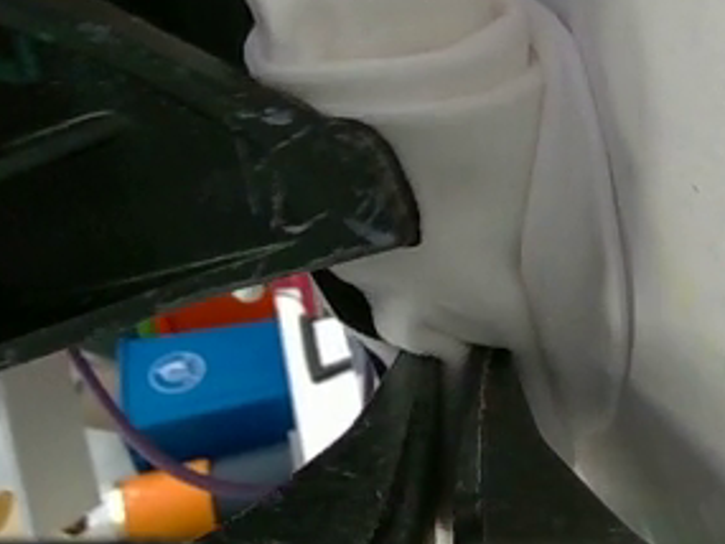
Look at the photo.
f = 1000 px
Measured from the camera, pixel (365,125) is 4.5 inches away.
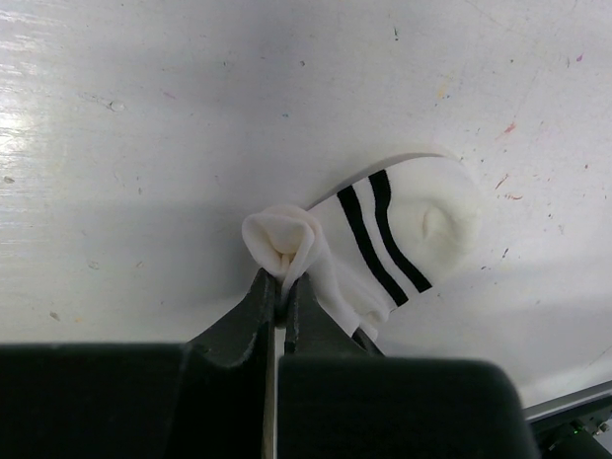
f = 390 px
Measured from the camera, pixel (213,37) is 4.4 inches away.
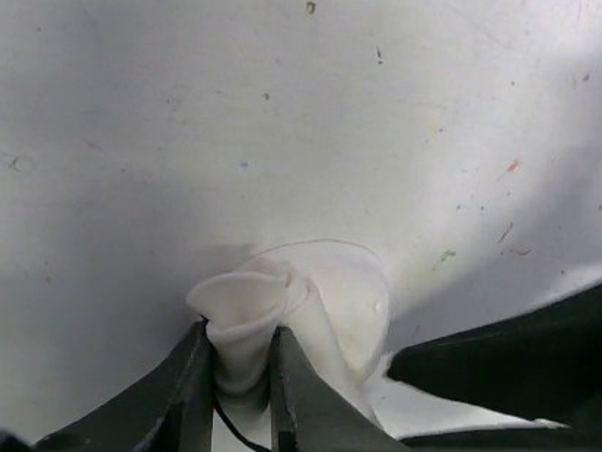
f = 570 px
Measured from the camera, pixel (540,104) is 8.0 inches away.
